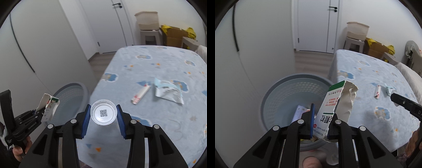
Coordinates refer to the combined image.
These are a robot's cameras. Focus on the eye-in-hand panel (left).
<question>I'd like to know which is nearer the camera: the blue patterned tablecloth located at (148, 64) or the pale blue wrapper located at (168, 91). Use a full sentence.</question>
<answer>Of the blue patterned tablecloth located at (148, 64) and the pale blue wrapper located at (168, 91), the shallower in depth is the pale blue wrapper.</answer>
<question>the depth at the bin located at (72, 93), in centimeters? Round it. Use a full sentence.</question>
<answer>Relative to the camera, the bin located at (72, 93) sits at a depth of 42 centimeters.</answer>
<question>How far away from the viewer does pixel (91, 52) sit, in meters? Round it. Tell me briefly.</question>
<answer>Pixel (91, 52) sits 1.63 meters from the camera.</answer>
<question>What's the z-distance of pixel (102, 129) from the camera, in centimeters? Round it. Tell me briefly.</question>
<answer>The range from the camera to pixel (102, 129) is 19 centimeters.</answer>
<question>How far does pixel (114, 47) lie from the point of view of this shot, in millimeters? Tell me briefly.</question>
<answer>Pixel (114, 47) is at a depth of 1531 millimeters.</answer>
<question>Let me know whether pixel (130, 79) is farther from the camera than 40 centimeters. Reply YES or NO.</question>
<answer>NO</answer>
